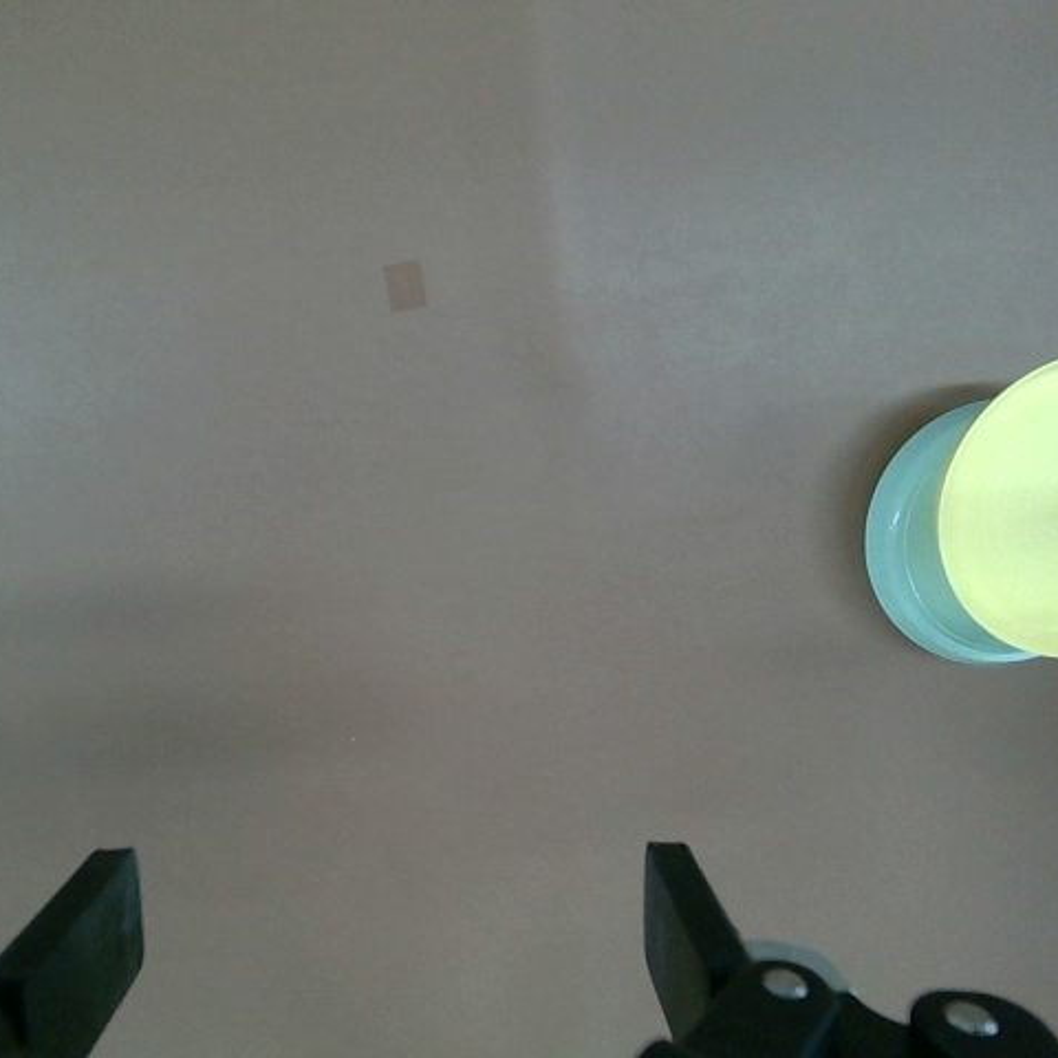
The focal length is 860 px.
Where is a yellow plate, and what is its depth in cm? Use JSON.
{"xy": [1043, 508], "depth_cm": 51.1}
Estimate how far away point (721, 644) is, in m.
0.58
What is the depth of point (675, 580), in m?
0.57
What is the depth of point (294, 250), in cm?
54.4
